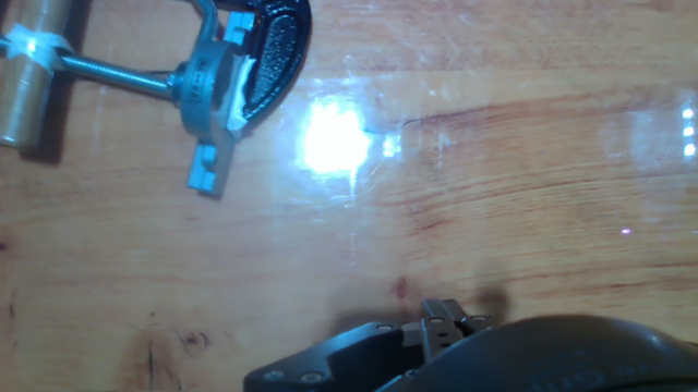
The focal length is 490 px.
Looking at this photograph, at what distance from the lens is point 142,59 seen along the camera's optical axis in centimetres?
42.7

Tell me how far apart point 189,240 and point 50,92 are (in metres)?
0.17

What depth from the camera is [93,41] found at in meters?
0.43

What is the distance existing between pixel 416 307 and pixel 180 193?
0.23 m

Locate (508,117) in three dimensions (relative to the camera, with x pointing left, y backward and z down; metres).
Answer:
(-0.133, -0.432, -0.071)

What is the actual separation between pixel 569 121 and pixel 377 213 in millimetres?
187

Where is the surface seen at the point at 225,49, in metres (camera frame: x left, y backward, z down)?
(0.093, -0.350, -0.105)

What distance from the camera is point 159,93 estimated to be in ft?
1.35

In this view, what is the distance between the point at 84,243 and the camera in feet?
1.38

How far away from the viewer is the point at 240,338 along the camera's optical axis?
0.42 metres

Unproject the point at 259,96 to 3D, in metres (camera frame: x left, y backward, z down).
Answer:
(0.079, -0.404, -0.084)

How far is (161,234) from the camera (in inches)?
16.62

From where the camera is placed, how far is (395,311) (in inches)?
16.74

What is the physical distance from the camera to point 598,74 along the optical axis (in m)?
0.43

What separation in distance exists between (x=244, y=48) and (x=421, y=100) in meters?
0.15

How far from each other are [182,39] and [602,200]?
0.39 metres

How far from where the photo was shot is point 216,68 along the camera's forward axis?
341 millimetres

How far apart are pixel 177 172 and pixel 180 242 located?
6.0 centimetres
